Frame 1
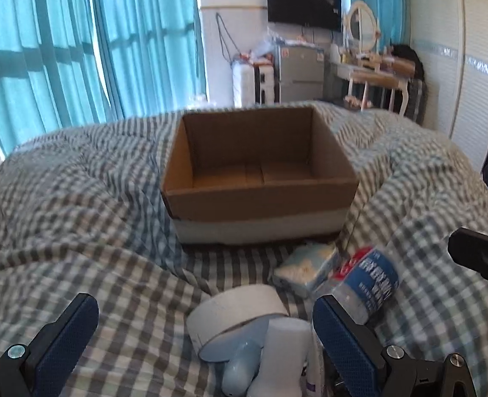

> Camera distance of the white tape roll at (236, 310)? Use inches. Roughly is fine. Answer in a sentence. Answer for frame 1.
The white tape roll at (236, 310) sits 7 inches from the camera.
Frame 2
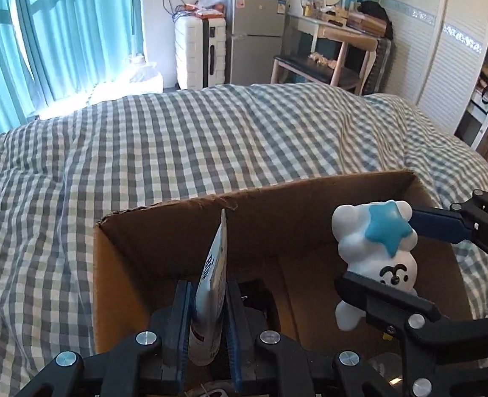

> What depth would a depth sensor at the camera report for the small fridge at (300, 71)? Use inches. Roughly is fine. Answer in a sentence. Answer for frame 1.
The camera depth at the small fridge at (300, 71) is 74 inches.
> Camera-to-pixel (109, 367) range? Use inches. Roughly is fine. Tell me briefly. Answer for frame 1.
In camera coordinates, pixel (109, 367) has a depth of 5 inches.
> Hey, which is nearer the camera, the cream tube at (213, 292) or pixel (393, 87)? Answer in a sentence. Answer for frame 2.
Of the cream tube at (213, 292) and pixel (393, 87), the lower depth value goes to the cream tube at (213, 292).
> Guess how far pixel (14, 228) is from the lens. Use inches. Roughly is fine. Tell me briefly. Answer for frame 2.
From the lens, pixel (14, 228) is about 8 inches away.
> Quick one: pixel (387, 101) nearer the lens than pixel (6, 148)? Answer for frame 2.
No
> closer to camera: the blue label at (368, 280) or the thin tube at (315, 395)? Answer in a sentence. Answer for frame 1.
Comparing how far the blue label at (368, 280) and the thin tube at (315, 395) are from the camera, the nearer is the thin tube.
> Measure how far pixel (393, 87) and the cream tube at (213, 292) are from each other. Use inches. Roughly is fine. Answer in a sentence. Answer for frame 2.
The distance of pixel (393, 87) from the cream tube at (213, 292) is about 112 inches.
